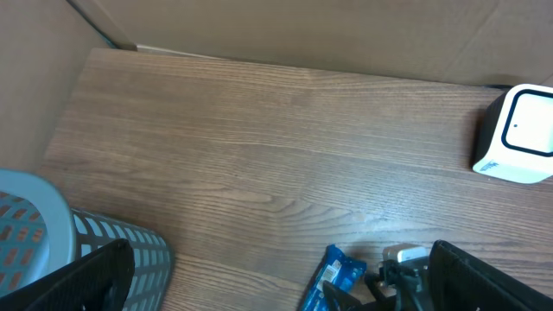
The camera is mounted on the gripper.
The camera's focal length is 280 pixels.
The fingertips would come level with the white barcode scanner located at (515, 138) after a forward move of 29.1 cm.
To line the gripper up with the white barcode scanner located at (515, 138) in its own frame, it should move 33.3 cm to the right and 7.6 cm down.
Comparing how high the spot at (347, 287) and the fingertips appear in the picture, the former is lower.
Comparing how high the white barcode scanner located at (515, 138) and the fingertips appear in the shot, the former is higher.
